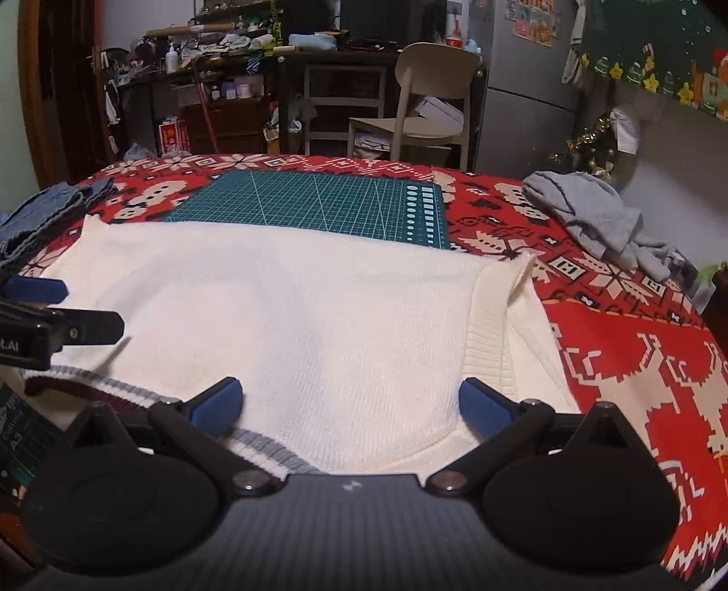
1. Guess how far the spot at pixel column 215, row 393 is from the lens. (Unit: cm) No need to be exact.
approx. 11cm
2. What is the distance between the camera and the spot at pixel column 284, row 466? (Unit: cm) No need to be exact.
approx. 12cm
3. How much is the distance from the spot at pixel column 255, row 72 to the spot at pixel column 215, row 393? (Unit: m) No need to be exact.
approx. 1.83m
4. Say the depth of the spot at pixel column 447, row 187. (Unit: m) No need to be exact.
approx. 0.42m
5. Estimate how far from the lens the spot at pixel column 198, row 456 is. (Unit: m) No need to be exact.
approx. 0.06m
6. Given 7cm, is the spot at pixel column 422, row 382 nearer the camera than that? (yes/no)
no
